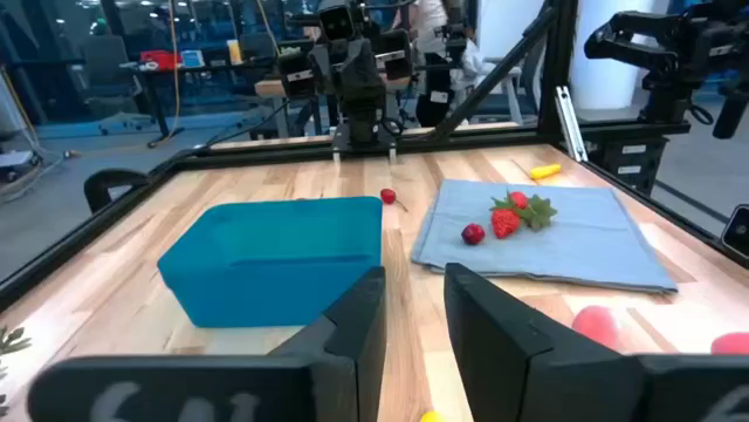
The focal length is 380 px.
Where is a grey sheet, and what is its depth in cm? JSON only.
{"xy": [591, 251], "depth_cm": 39.5}
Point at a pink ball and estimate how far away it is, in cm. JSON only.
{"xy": [593, 322], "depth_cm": 28.3}
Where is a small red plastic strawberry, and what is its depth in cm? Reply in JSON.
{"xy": [506, 222], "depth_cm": 43.7}
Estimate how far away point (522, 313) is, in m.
0.073
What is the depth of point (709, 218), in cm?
211.9
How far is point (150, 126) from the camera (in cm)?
402.7
